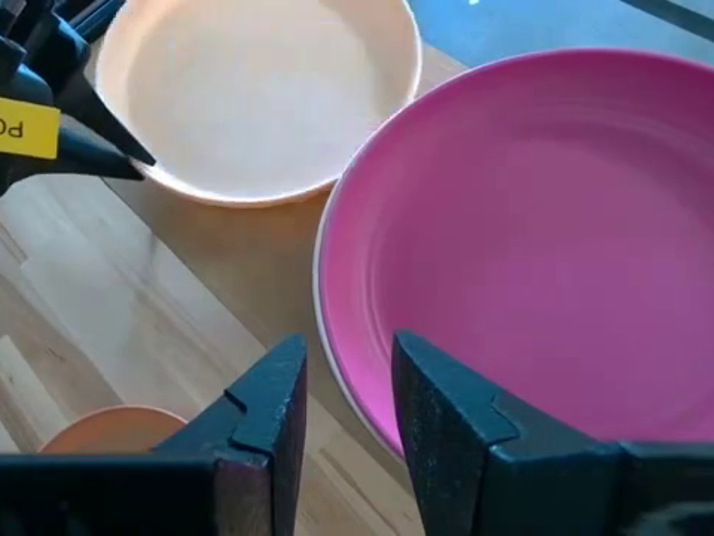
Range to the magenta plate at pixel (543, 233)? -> 21.4 cm, roughly.
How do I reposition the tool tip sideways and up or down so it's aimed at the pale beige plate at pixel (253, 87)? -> 4.2 cm to the left and 5.7 cm up should do it.
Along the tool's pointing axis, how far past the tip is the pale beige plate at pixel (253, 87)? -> 22.5 cm more.
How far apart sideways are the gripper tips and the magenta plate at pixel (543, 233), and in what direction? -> That's 9.7 cm to the right.
